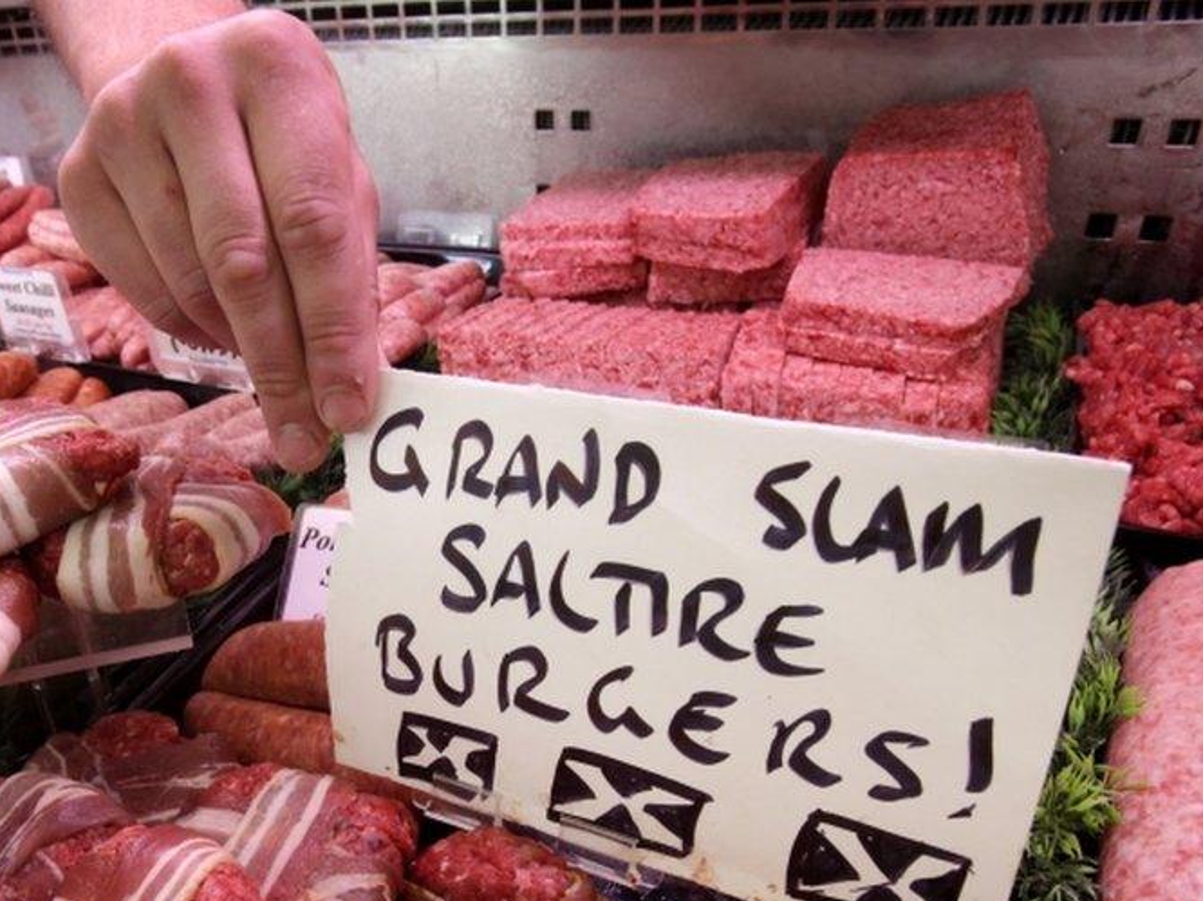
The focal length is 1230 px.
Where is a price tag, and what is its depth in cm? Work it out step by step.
Location: (723, 641)
Opposite edges: (338, 555), (1059, 717)
Size in the image = √((1059 - 338)² + (717 - 555)²) = 739 px
True size ≈ 19.2 cm
Depth = focal length × true size / size in the image = 1230 × 19.2 / 739 = 32.0 cm
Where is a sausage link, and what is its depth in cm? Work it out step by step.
Location: (273, 663)
Opposite edges: (205, 668), (324, 663)
Size in the image = √((324 - 205)² + (668 - 663)²) = 119 px
True size ≈ 4.6 cm
Depth = focal length × true size / size in the image = 1230 × 4.6 / 119 = 47.5 cm
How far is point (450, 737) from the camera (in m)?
0.372
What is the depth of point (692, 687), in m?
0.327
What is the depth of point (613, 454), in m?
0.319
